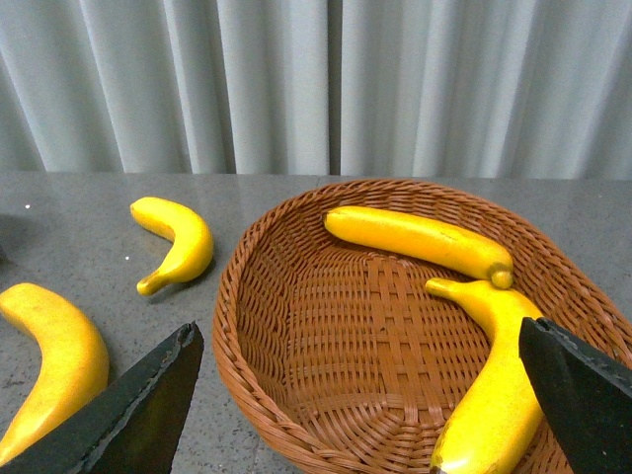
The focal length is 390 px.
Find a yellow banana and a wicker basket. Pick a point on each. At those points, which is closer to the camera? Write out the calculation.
Yellow banana: pixel (439, 242), depth ≈ 35.0 cm
Wicker basket: pixel (348, 365), depth ≈ 27.4 cm
Comparison: 27.4 < 35.0
Closer: wicker basket
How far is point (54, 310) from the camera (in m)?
0.294
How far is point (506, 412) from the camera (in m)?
0.195
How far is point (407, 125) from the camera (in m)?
0.614
